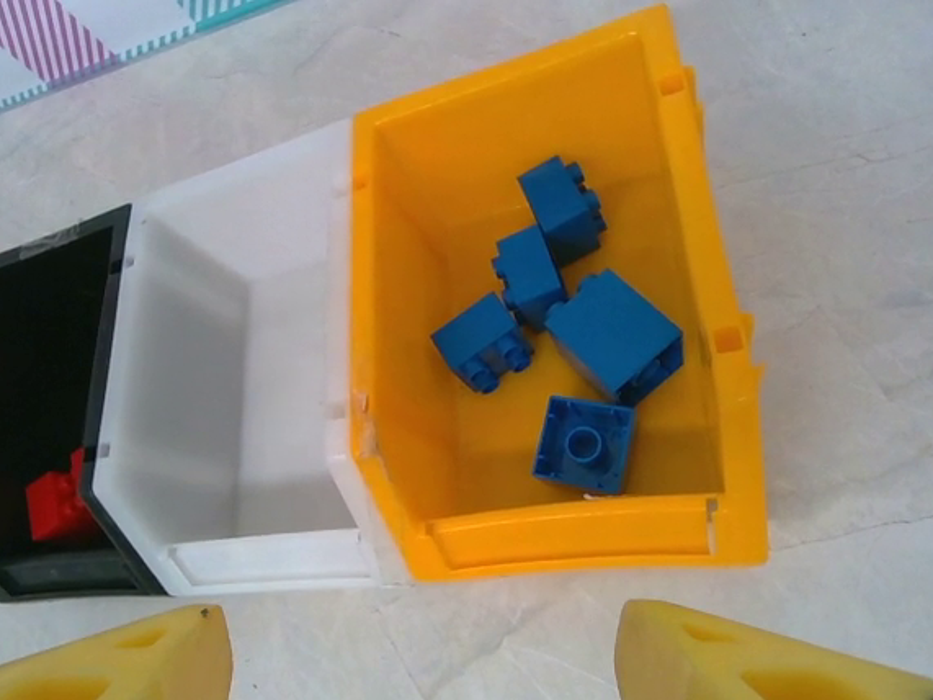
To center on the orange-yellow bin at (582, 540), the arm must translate right.
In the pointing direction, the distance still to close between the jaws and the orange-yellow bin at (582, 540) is 10.1 cm.
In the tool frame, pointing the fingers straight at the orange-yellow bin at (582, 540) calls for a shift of 5.5 cm to the right and 6.4 cm down.
